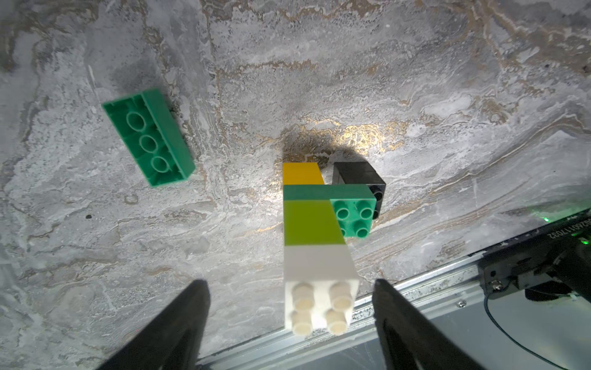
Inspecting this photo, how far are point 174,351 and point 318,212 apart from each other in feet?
0.284

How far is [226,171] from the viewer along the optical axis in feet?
0.625

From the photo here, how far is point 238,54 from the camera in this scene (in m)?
0.151

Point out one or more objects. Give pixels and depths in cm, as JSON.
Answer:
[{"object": "white top brick", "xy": [319, 304], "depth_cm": 8.9}]

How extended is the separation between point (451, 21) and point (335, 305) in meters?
0.193

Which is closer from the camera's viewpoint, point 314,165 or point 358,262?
point 314,165

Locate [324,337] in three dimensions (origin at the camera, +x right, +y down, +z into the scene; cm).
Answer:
(5.2, 23.1, 31.7)

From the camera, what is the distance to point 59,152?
175mm

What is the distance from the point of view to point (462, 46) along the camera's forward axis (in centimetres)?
15.6

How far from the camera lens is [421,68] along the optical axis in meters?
0.162

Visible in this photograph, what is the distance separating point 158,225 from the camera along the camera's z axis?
21.2cm

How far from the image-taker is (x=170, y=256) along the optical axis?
9.10 inches

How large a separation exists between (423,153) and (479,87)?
0.062 metres

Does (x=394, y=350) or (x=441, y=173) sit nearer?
(x=394, y=350)

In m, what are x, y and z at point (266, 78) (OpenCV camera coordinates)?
(-0.019, -0.070, 0.159)

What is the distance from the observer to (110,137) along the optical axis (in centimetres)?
17.2

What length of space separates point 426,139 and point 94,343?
486mm

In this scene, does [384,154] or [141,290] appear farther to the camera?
[141,290]
